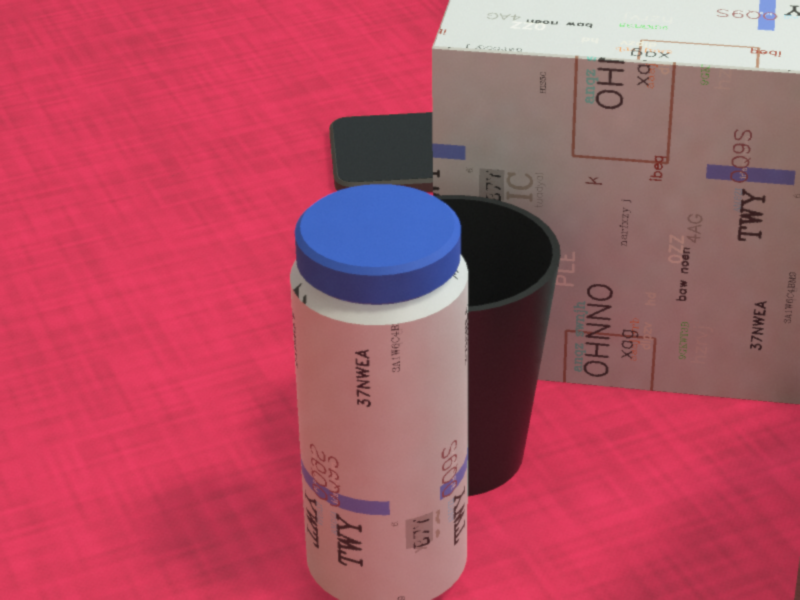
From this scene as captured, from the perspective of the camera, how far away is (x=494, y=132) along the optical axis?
767 mm

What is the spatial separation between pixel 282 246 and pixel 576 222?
18.9cm

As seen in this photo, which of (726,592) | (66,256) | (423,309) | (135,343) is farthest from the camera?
(66,256)

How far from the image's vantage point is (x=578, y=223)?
2.572 ft

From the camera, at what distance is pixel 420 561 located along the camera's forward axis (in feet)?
2.298

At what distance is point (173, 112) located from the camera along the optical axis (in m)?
1.034

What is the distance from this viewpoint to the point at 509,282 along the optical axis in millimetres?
776

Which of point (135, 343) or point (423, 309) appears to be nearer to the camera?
point (423, 309)

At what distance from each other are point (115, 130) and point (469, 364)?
1.189ft

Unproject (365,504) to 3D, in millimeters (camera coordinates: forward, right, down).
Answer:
(682, -12, 72)

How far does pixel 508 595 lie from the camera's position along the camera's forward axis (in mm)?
723

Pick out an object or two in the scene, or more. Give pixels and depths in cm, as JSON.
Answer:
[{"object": "jar", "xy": [382, 392], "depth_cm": 65.3}]

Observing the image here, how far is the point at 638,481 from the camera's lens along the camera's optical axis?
0.776 meters

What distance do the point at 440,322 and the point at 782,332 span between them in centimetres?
20.7

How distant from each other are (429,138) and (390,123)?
26 millimetres

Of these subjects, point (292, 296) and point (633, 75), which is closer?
point (292, 296)

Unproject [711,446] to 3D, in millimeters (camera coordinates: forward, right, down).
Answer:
(794, 127, 60)

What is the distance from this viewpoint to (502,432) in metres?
0.754
